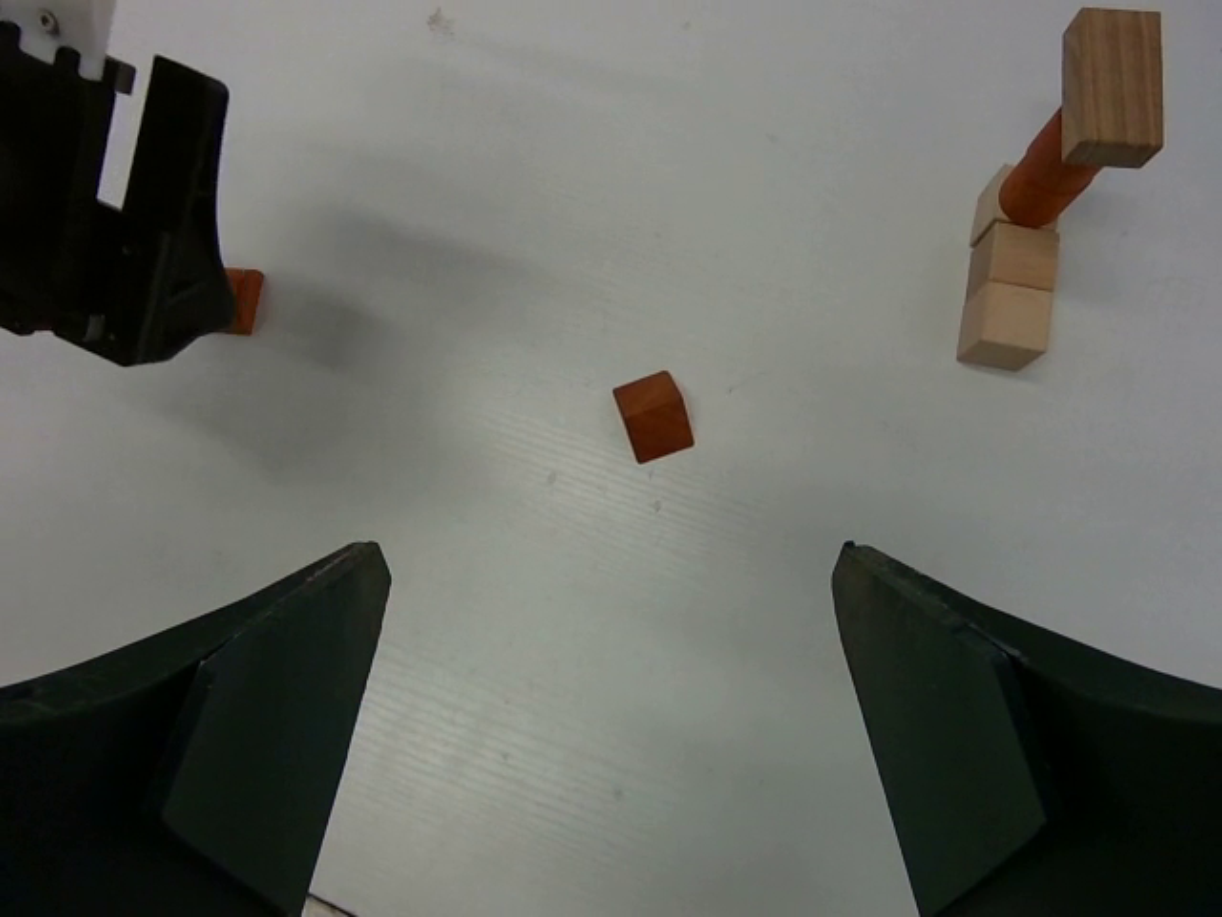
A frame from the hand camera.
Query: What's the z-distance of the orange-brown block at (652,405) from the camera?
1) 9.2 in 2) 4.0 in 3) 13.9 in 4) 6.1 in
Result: 3) 13.9 in
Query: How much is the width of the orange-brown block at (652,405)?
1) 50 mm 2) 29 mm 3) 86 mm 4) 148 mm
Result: 2) 29 mm
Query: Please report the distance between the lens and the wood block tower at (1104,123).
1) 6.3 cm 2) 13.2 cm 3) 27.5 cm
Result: 3) 27.5 cm
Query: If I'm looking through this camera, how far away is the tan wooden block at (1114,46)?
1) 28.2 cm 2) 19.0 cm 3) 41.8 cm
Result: 1) 28.2 cm
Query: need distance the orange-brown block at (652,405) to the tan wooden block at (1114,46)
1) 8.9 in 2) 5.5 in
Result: 1) 8.9 in
